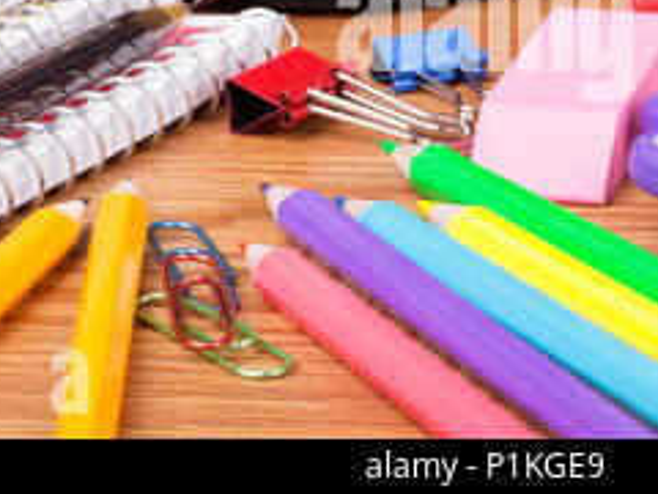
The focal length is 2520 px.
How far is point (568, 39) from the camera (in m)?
0.457
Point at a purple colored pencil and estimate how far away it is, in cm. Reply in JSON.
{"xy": [451, 322], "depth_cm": 36.3}
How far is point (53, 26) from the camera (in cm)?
44.2
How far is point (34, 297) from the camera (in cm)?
39.3
